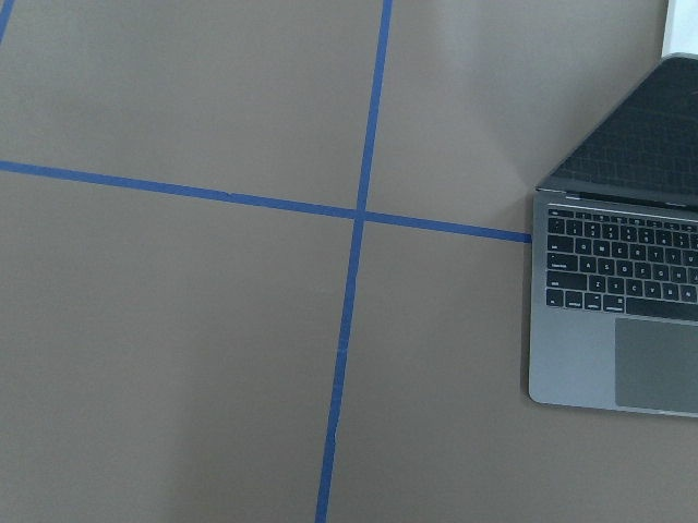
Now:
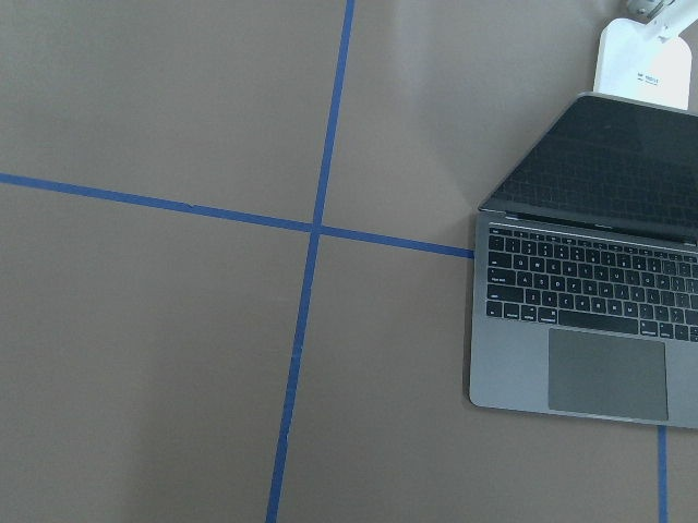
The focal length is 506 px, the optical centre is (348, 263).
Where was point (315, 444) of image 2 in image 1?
[365, 442]
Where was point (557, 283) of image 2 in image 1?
[624, 268]
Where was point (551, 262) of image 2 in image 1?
[617, 245]
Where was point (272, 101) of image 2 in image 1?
[310, 80]
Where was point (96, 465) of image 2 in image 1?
[141, 465]
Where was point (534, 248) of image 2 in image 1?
[598, 231]
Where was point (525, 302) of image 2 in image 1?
[588, 289]
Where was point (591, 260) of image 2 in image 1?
[662, 242]
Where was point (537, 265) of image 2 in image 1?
[601, 249]
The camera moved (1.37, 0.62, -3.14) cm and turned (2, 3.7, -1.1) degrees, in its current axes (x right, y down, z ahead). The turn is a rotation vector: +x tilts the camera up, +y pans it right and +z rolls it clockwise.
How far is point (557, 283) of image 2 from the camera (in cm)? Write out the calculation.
In image 1: (624, 268)
Lens distortion: small
With the camera's turn undone = (624, 268) rotated by (-2, -3.7, 1.1) degrees = (583, 290)
Shift in x = 583 − 557 = 26 px
Pixels from centre = 583 − 348 = 235 px
Depth = (focal length × move right − pixels from centre × move ahead) ÷ shift = (506 × 1.37 − 235 × (-3.14)) ÷ 26 = (693.22 − (-737.9)) ÷ 26 = 1431.12 ÷ 26 = 55.0 cm
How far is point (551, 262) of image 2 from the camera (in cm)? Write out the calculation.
In image 1: (617, 245)
Lens distortion: small
With the camera's turn undone = (617, 245) rotated by (-2, -3.7, 1.1) degrees = (576, 268)
Shift in x = 576 − 551 = 25 px
Pixels from centre = 576 − 348 = 228 px
Depth = (focal length × move right − pixels from centre × move ahead) ÷ shift = (506 × 1.37 − 228 × (-3.14)) ÷ 25 = (693.22 − (-715.92)) ÷ 25 = 1409.14 ÷ 25 = 56.4 cm
